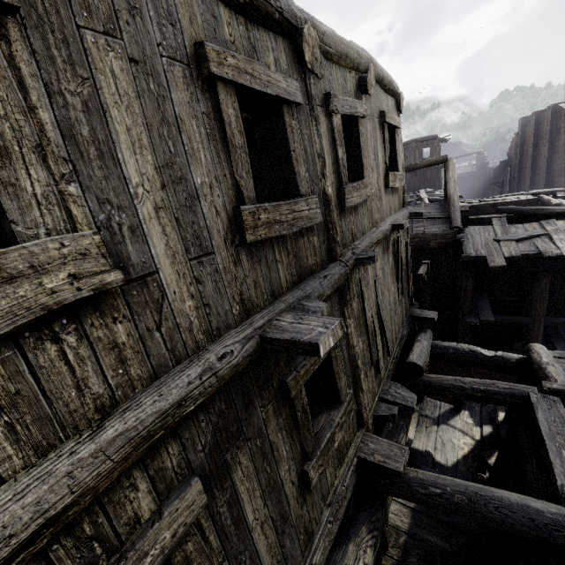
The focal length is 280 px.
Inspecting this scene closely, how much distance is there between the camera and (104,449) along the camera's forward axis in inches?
52.1

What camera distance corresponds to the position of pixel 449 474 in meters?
6.68

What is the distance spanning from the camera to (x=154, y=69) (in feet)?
5.65

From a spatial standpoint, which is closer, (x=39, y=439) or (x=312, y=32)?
(x=39, y=439)

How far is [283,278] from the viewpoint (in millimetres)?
2834

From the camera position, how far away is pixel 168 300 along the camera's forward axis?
1.76 meters

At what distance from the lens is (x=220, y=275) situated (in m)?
2.11

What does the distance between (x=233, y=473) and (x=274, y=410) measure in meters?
0.62

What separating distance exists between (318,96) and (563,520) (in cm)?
546

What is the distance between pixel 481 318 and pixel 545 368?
6.48 meters

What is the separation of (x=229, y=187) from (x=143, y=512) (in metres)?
2.18

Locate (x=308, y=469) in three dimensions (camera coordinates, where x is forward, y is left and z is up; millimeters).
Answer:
(2967, -274, -1961)

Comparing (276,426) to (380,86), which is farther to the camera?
(380,86)

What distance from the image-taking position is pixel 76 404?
135cm

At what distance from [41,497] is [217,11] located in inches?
125

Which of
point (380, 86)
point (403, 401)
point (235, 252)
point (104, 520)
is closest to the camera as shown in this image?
point (104, 520)

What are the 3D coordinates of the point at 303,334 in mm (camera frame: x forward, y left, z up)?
(2125, -156, -388)

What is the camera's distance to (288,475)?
9.18 feet

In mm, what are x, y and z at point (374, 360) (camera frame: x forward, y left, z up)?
(4863, -1588, -1345)

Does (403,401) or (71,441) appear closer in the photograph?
(71,441)

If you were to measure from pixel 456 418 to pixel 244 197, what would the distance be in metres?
9.22

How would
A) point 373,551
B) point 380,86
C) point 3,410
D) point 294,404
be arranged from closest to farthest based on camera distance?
point 3,410 < point 294,404 < point 373,551 < point 380,86

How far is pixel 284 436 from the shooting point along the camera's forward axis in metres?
2.77
